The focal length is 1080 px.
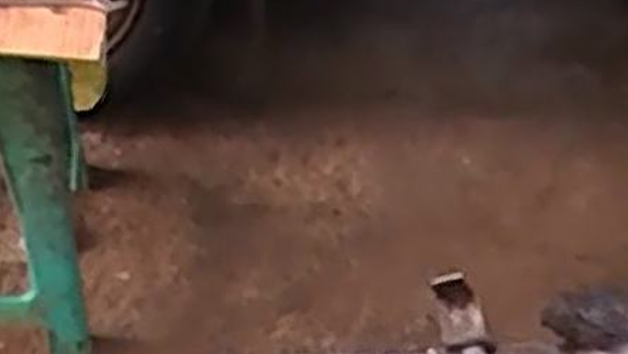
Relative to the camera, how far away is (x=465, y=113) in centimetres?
166.5

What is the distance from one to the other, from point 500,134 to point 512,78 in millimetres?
96

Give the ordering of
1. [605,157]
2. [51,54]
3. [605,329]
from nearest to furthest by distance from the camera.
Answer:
[605,329], [51,54], [605,157]

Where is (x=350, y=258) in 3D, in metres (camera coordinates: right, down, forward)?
(0.047, 0.107, 1.432)

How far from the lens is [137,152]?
59.10 inches

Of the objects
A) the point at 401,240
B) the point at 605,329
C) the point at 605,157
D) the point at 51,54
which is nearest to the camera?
the point at 605,329

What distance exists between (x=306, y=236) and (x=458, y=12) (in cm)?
49.9

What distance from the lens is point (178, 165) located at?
1490 millimetres

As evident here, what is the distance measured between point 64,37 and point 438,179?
721mm

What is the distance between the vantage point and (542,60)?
169.8 cm

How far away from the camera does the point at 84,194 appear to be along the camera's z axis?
1427 millimetres

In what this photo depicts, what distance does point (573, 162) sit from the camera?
162.7 centimetres

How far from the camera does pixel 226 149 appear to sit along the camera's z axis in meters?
1.522

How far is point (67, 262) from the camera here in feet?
3.783

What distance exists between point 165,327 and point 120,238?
0.491ft

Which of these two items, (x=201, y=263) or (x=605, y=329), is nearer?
(x=605, y=329)

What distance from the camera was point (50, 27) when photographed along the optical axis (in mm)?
957

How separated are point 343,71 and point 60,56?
0.756 metres

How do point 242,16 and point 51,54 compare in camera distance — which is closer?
point 51,54

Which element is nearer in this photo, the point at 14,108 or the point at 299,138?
the point at 14,108

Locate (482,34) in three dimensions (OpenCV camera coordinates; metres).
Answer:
(0.260, -0.221, 1.718)

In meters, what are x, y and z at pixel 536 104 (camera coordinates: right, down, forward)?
(0.333, -0.109, 1.665)

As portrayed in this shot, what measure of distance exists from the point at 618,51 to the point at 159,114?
712 mm
